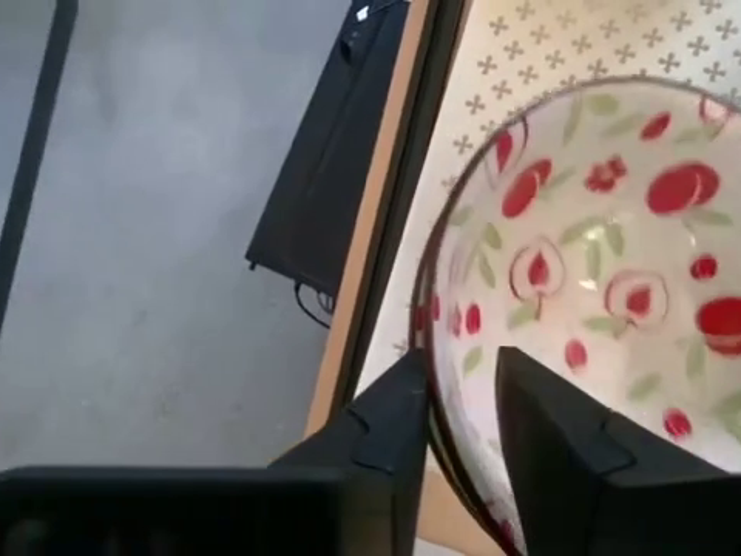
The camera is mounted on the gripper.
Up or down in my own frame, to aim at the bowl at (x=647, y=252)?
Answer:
Up, in the camera frame.
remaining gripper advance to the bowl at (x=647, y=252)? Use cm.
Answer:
Estimated 3.6 centimeters.
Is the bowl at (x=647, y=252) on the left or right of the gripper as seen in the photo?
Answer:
My answer: right.
